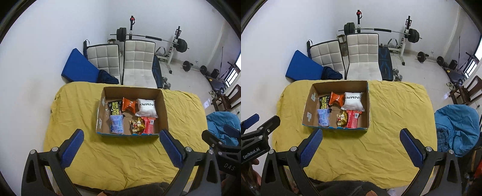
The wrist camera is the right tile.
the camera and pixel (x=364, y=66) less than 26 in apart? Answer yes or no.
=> no
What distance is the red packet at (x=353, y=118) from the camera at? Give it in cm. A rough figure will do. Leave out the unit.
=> 46
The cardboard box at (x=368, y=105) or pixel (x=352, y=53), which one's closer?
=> cardboard box at (x=368, y=105)
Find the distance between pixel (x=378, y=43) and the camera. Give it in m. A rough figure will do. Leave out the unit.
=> 0.95
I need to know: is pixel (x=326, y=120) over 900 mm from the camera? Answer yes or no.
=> no
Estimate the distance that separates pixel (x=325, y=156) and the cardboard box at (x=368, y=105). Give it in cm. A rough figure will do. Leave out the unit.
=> 36
